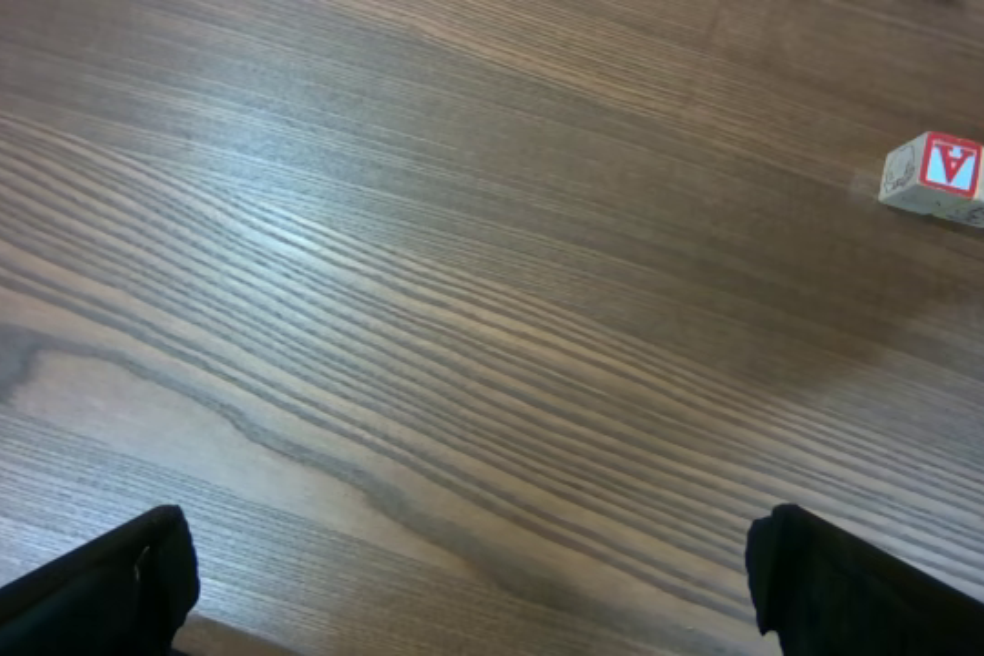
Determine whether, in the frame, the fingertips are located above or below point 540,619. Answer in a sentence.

In the frame, the fingertips are above point 540,619.

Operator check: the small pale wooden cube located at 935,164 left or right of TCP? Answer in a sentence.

In the photo, the small pale wooden cube located at 935,164 is found to the right of the gripper.

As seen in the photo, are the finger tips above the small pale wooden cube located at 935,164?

No.

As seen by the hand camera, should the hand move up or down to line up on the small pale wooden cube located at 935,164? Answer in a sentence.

In the camera picture, the vertical way to aim at the small pale wooden cube located at 935,164 is up.

